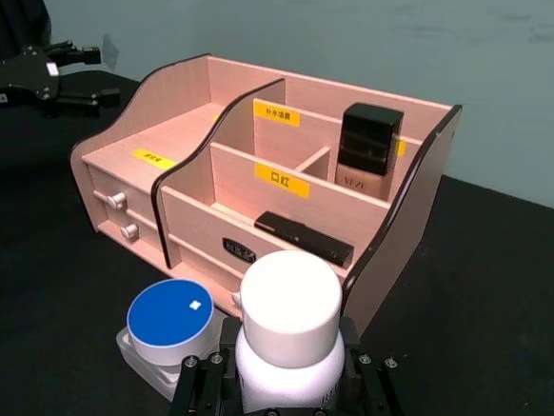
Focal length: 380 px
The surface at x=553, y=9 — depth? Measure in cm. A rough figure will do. 36 cm.
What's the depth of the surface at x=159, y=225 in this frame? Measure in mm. 299 mm.
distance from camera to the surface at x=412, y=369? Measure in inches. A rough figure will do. 10 in.
